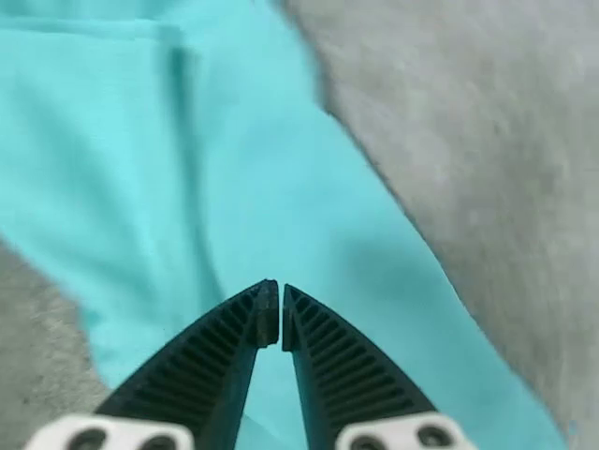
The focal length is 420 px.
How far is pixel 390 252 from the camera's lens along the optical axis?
0.18m

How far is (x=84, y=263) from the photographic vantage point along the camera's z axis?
0.558ft

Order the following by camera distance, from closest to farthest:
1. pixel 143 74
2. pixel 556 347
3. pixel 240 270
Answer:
1. pixel 143 74
2. pixel 240 270
3. pixel 556 347

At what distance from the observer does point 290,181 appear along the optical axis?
0.17 meters

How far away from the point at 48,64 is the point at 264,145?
0.270 feet

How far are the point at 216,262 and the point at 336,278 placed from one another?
5.1 cm

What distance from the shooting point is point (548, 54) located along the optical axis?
0.17 metres

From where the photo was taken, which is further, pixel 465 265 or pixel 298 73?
pixel 465 265

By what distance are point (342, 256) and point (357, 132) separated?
0.169 ft

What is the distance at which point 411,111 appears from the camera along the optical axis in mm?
168

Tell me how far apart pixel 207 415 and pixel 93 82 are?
13.0 cm

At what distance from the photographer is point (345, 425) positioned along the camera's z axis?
0.08 m

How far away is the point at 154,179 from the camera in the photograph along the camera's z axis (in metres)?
0.16

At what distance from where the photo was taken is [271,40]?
0.16 m

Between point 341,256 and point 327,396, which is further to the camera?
point 341,256

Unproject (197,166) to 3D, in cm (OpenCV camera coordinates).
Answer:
(-4.4, -2.3, 16.5)

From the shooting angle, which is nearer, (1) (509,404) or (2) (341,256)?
(2) (341,256)

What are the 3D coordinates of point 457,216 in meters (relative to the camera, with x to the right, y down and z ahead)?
(0.063, -0.004, 0.180)

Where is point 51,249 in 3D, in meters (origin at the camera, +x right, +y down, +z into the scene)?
(-0.101, 0.010, 0.167)

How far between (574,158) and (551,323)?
0.250 ft

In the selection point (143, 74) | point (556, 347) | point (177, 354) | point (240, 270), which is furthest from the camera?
point (556, 347)

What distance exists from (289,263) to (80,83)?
0.341 feet

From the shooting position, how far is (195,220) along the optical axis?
6.68 inches
